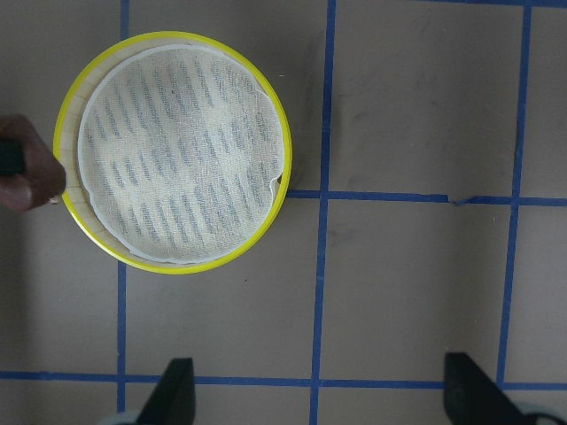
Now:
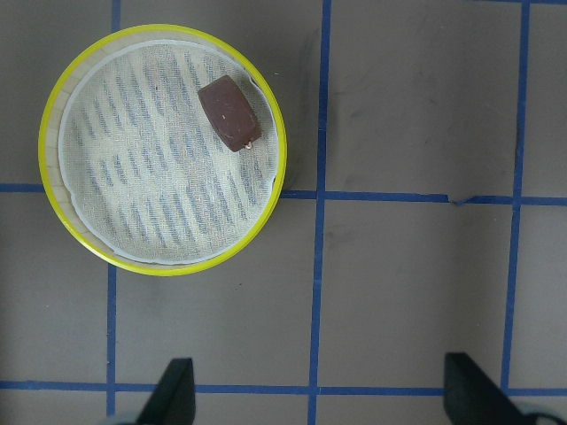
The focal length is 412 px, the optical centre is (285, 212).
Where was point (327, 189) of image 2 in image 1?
[330, 188]
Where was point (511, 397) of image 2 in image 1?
[508, 393]
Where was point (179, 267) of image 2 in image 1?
[189, 266]
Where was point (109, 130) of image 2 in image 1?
[121, 134]
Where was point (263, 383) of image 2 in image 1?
[268, 376]
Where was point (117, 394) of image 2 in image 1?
[126, 385]
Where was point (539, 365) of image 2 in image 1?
[534, 360]
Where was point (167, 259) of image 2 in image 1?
[179, 259]
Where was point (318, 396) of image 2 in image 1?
[320, 388]
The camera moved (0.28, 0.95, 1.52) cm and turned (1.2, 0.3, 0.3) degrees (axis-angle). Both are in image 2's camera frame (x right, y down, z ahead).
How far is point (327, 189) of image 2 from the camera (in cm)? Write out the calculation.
In image 1: (330, 188)
Lens distortion: small
Corrected for the turn = (330, 188) rotated by (-1.2, -0.3, -0.3) degrees = (328, 196)
Parallax in y = 196 - 189 = 7 px, too small to triangulate
Depth by eye ≈ 48.6 cm
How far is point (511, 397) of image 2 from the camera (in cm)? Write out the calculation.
In image 1: (508, 393)
Lens distortion: small
Corrected for the turn = (508, 393) rotated by (-1.2, -0.3, -0.3) degrees = (508, 402)
Parallax in y = 402 - 397 = 5 px, too small to triangulate
Depth by eye ≈ 50.7 cm
